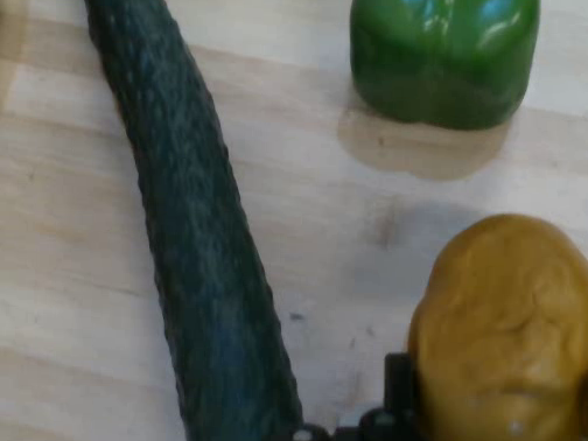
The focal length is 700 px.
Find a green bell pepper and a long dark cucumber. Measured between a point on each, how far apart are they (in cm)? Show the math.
Green bell pepper: pixel (441, 56), depth: about 22.4 cm
Long dark cucumber: pixel (231, 365), depth: about 22.3 cm
Difference across the image: about 11.8 cm
Depth difference = 22.4 - 22.3 = 0.1 cm
Distance = sqrt(difference across the image^2 + depth difference^2) = sqrt(11.8^2 + 0.1^2) = 11.8 cm
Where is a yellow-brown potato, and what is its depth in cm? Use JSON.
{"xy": [511, 326], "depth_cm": 16.5}
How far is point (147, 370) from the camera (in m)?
0.261
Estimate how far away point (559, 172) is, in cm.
27.6
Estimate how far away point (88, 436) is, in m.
0.255
